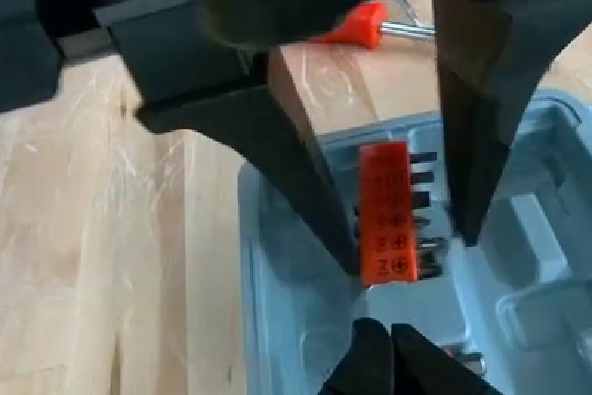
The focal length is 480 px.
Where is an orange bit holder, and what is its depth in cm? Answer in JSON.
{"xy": [385, 207], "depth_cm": 16.0}
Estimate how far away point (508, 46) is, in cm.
11.1
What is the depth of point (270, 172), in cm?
13.0
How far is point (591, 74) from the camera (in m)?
0.209
